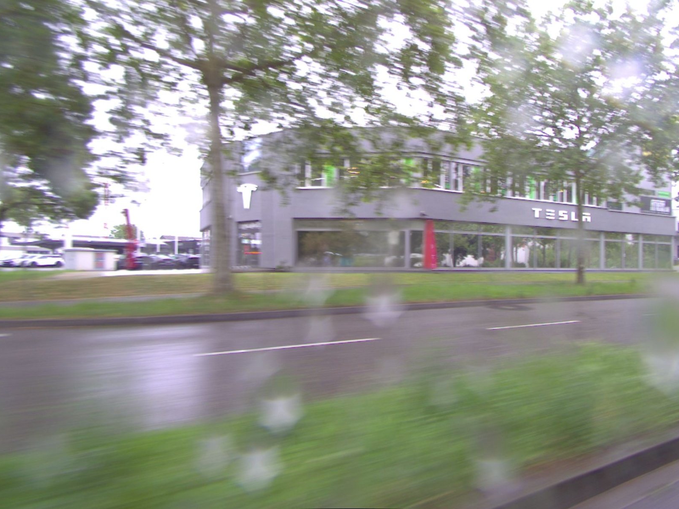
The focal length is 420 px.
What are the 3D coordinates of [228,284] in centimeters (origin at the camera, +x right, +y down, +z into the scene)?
(-297, 78, 1140)

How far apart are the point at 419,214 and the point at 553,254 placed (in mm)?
12021

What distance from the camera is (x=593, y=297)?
49.0ft

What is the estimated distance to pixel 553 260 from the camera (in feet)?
98.6

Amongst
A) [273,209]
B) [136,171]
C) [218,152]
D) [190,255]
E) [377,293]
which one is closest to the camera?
[218,152]

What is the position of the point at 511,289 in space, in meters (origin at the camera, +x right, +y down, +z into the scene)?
(5.98, 1.16, 14.32)

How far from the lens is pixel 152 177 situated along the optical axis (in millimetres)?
14522

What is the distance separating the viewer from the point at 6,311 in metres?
8.66

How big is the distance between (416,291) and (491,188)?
8916 millimetres

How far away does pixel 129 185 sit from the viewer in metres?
13.9

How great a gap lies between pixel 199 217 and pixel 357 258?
16.0 metres

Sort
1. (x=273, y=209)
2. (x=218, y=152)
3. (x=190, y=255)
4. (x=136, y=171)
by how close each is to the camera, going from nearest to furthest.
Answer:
(x=218, y=152) → (x=136, y=171) → (x=273, y=209) → (x=190, y=255)

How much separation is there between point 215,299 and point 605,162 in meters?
18.0

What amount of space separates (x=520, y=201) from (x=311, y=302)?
22.3m

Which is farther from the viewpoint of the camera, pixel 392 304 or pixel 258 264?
pixel 258 264

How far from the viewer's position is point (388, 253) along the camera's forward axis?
25.0m

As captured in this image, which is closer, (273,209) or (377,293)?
(377,293)

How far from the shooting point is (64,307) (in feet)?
29.8

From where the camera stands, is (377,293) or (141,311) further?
(377,293)

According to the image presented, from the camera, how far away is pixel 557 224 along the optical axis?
1183 inches

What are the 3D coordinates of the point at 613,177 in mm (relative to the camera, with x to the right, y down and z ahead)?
(13948, -3796, 20814)

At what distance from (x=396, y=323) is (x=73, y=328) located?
20.7 feet

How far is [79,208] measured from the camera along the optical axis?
91.1ft
